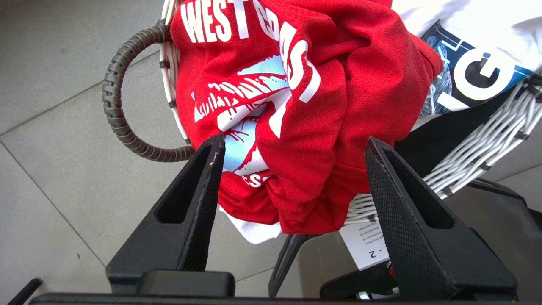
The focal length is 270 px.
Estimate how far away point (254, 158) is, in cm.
20.5
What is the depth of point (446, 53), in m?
0.243
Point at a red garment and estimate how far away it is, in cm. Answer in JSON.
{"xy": [362, 68], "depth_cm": 16.7}
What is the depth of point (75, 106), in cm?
58.8
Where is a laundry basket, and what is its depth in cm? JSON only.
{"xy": [499, 134], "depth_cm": 28.4}
